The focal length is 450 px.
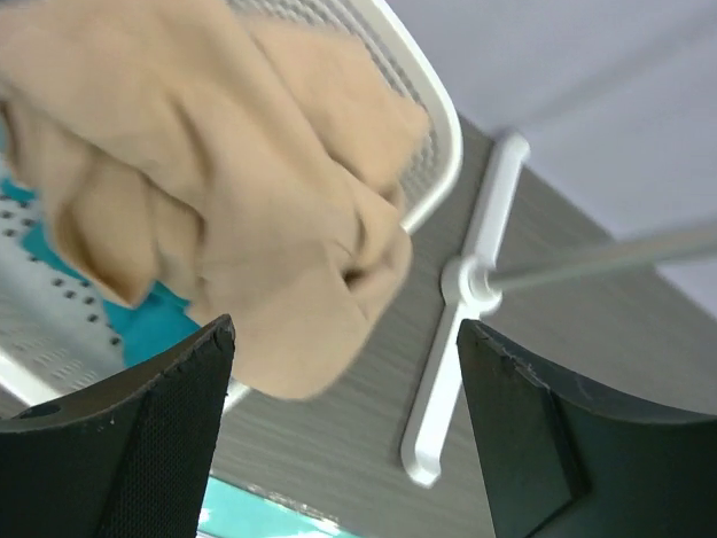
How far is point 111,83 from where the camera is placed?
0.192 metres

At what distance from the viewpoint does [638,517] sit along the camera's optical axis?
0.202 ft

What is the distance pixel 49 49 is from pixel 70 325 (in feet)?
0.612

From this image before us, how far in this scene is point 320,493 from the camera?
0.354 m

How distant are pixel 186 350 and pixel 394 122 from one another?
0.186 meters

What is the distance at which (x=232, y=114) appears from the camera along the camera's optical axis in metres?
0.210

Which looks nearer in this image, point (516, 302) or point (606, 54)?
point (606, 54)

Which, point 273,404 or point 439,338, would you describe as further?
point 439,338

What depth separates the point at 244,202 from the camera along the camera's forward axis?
0.703ft

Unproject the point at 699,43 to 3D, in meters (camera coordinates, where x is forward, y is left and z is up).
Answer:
(0.352, -0.269, 0.179)

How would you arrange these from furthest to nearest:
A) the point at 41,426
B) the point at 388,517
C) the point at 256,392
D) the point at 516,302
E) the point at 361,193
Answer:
the point at 516,302 → the point at 388,517 → the point at 256,392 → the point at 361,193 → the point at 41,426

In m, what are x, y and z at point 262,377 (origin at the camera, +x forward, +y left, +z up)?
(0.250, 0.054, -0.061)

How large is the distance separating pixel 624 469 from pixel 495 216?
1.410ft

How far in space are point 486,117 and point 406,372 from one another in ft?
0.963

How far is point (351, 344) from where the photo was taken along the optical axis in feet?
0.888

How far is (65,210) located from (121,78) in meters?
0.074

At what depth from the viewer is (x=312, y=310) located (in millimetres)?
239

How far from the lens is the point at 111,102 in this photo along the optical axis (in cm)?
19.5

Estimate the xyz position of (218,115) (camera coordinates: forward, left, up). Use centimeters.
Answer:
(21.0, 6.5, 7.2)

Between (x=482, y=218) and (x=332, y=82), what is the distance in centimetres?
27.2

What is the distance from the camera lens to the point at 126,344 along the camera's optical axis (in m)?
0.279

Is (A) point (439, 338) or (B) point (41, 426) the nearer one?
(B) point (41, 426)

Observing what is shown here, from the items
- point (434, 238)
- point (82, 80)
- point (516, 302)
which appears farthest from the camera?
point (516, 302)
